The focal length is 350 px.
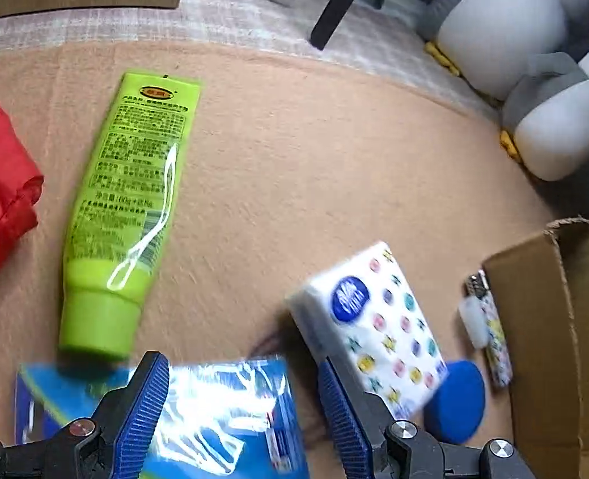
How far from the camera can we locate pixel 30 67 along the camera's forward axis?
0.143 meters

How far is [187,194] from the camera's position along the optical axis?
15.8 cm

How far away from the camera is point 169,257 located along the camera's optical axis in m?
0.143

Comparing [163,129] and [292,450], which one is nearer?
[292,450]

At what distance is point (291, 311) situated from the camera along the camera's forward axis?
0.523 feet

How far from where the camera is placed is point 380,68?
0.290 m

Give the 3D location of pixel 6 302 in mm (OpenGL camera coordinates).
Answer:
(-115, -24, -104)

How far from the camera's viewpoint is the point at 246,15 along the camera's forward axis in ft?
0.790

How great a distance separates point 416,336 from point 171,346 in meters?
0.109

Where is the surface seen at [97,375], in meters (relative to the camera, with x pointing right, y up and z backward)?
(-0.071, -0.049, -0.105)

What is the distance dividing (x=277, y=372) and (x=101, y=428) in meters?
0.081

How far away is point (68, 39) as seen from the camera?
16.4 cm

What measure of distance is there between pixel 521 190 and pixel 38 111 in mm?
443

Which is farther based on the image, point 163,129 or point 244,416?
point 163,129

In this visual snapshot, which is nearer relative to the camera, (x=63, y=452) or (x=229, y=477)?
(x=63, y=452)

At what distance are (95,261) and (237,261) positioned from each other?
0.066 metres

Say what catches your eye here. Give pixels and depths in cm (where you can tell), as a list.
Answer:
- green tube [124, 210]: 12.6 cm
- dotted tissue pack [373, 318]: 14.1 cm
- blue round tin [456, 400]: 17.0 cm
- blue plastic packet [219, 442]: 11.1 cm
- lighter [492, 328]: 21.0 cm
- box [566, 335]

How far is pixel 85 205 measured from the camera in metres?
0.120
